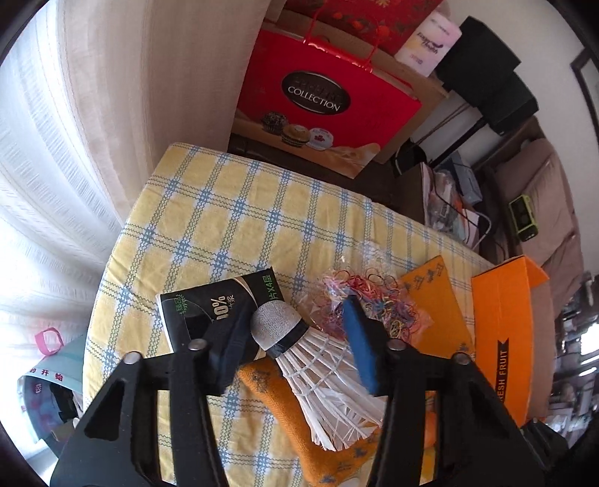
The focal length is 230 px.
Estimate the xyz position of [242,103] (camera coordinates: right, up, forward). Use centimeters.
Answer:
(-9.8, 24.7, 35.4)

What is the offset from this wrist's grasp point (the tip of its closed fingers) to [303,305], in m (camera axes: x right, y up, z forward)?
(0.004, -0.007, 0.017)

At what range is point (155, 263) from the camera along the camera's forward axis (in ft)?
0.449

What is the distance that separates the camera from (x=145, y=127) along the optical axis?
0.139 m

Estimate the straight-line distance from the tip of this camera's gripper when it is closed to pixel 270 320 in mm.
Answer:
29

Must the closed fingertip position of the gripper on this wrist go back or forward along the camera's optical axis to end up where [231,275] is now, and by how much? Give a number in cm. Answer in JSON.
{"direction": "forward", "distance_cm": 2.4}

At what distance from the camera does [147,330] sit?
0.391ft

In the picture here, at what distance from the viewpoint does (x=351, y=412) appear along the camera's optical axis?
0.085 m

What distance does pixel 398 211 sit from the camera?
0.539m

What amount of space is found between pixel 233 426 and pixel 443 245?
0.956 ft

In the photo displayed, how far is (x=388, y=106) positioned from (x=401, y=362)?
0.382 meters

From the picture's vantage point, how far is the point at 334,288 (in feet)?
0.502

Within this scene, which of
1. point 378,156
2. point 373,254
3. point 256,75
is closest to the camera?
point 373,254

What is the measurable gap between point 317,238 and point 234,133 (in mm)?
347

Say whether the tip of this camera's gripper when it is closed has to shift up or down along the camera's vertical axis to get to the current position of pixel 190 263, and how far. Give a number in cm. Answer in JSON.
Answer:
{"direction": "up", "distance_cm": 2.0}

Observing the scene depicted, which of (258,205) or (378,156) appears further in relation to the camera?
(378,156)

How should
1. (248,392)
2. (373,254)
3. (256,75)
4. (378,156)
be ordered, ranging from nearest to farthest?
(248,392)
(373,254)
(256,75)
(378,156)

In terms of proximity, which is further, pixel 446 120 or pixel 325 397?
pixel 446 120

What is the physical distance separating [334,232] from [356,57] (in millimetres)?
317

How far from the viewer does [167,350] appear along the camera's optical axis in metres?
0.120

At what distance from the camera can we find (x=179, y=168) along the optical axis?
170 millimetres

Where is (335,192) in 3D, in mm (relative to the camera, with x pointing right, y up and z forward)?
(36, 46, 212)

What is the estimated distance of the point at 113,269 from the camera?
0.124 m

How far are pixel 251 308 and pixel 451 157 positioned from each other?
1.065 metres

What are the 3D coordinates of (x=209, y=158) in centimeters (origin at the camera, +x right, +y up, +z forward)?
(-7.7, 7.3, 18.3)

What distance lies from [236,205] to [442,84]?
2.183ft

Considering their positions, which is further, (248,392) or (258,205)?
(258,205)
